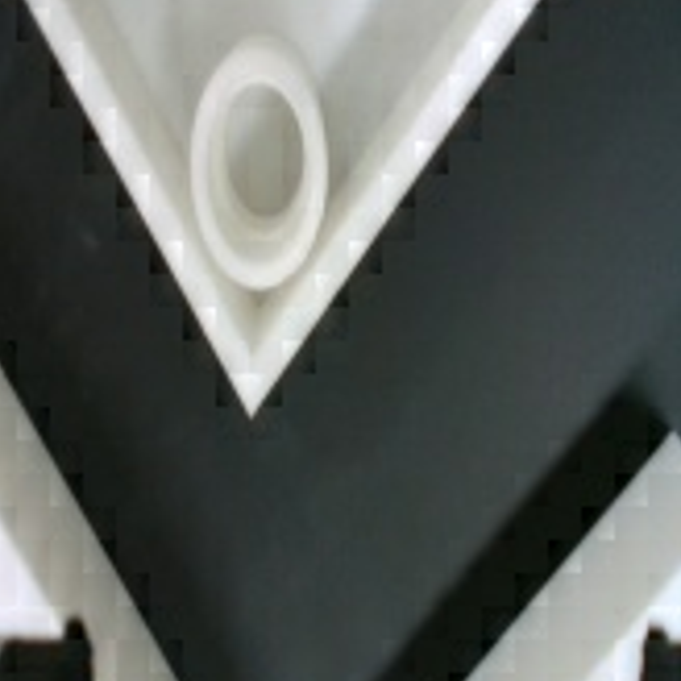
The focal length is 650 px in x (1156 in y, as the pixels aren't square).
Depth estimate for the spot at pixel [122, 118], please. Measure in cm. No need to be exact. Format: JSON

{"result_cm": 15}

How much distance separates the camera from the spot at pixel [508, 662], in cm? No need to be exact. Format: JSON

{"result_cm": 20}

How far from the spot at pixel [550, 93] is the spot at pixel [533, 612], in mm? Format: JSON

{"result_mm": 88}

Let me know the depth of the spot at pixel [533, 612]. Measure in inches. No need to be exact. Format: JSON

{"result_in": 8}

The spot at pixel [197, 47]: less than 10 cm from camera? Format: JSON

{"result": false}

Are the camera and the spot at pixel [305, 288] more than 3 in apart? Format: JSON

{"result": true}

